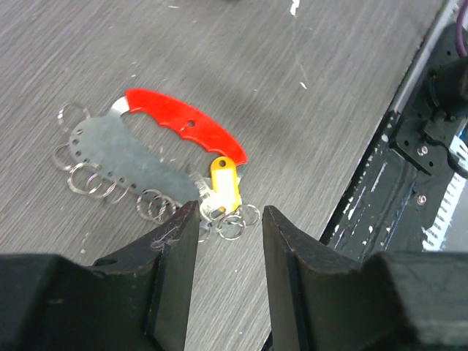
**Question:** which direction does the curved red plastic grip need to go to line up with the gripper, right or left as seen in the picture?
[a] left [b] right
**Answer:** b

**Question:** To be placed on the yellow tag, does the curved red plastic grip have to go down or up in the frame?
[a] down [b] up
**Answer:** a

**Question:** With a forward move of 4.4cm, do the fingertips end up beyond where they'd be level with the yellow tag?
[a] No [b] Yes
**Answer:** a

